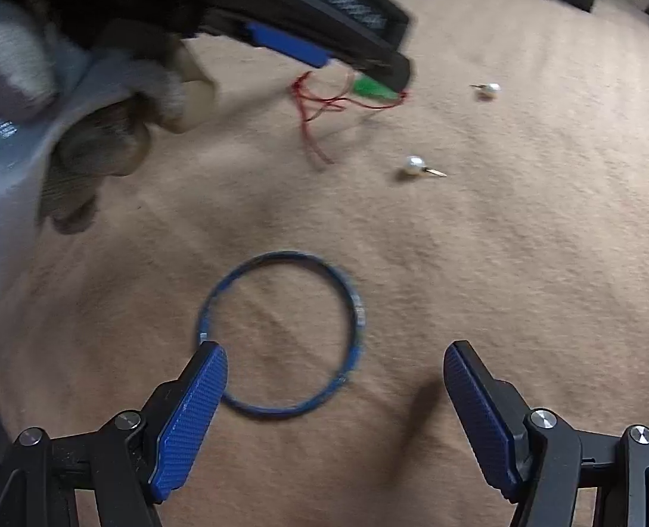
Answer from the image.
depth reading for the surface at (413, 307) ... 13.7 centimetres
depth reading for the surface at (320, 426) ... 12.6 centimetres
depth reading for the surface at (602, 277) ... 12.2 centimetres
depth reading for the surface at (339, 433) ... 12.3 centimetres
